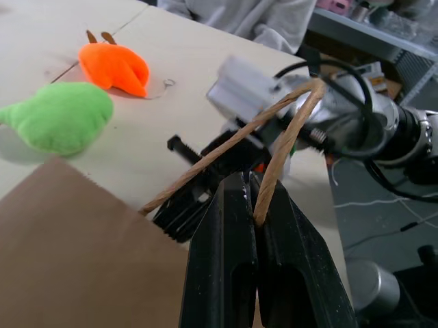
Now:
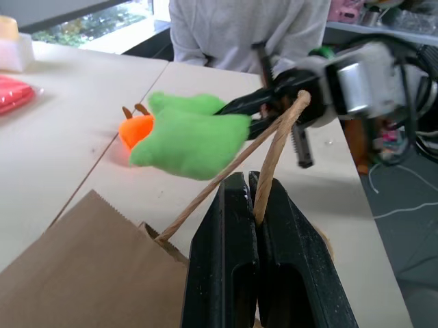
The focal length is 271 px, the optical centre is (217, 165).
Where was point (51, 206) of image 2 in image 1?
out of view
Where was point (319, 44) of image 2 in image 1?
[305, 21]
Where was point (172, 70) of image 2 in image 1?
[152, 14]
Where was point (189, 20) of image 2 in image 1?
out of view
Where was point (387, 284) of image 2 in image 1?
[331, 242]
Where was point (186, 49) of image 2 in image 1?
[170, 1]
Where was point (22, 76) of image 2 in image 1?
out of view
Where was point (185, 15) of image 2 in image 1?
out of view
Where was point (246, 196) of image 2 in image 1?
on the gripper
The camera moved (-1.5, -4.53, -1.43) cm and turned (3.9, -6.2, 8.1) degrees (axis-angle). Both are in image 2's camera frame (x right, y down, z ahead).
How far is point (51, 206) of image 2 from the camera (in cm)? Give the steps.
Same point in image 1: out of view, so can't triangulate
Depth ≈ 31.1 cm
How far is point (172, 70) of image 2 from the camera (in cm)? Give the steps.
Same point in image 1: (152, 14)
Lens distortion: small
Without the rotation = (152, 14) rotated by (-3.9, 6.2, -8.1) degrees = (166, 48)
Shift in y = 48 - 70 = -22 px
Pixels from centre = 48 - 165 = -117 px
Depth = (focal length · move down - pixels from centre · move ahead) / shift = (271 · (-4.53) - (-117) · (-1.43)) / (-22) = (-1227.63 - 167.31) / (-22) = -1394.94 / (-22) = 63.4 cm
